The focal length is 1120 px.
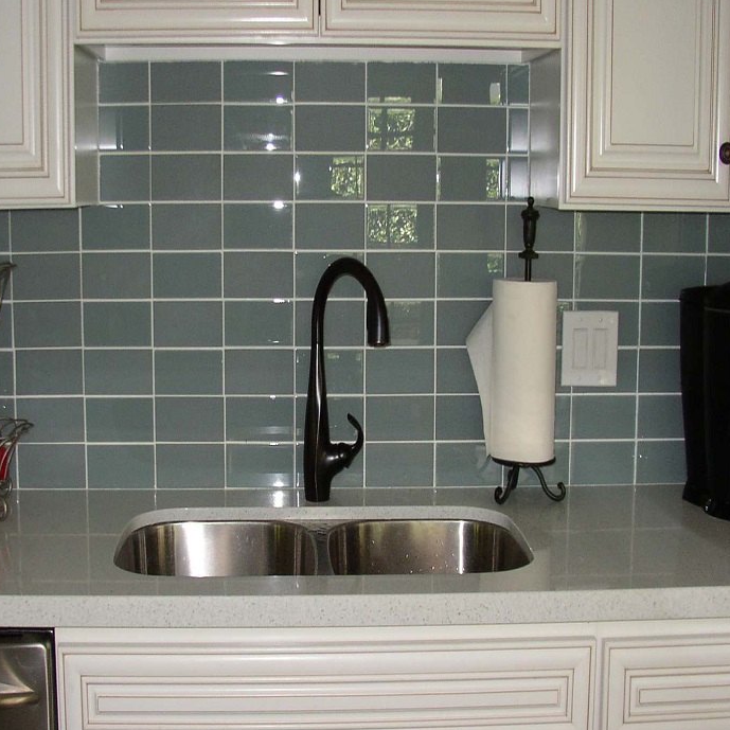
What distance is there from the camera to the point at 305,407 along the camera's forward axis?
215 cm

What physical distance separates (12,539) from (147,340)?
1.60 feet

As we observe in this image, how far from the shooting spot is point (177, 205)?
2124mm

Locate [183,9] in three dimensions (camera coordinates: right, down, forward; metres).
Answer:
(-0.29, -0.57, 1.81)

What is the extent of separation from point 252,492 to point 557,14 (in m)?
1.02

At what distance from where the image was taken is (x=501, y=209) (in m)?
2.17

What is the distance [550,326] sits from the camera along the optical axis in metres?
2.02

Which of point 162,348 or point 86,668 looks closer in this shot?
point 86,668

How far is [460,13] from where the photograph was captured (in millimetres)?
1847

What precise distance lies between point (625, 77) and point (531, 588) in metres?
0.85

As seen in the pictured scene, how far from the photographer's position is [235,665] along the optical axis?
1.59m

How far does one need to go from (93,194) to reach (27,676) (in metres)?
0.90

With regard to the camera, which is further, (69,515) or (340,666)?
(69,515)

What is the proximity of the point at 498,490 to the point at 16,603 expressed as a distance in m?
0.92

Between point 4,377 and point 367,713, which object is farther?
point 4,377

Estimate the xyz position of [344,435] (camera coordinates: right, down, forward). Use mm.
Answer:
(-40, 139, 2189)

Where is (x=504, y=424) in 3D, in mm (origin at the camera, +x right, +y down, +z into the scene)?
(253, 108, 2047)

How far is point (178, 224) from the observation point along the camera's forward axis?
213 cm

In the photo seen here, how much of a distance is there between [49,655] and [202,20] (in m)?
1.02

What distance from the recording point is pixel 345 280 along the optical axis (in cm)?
216

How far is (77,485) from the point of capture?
2163 millimetres
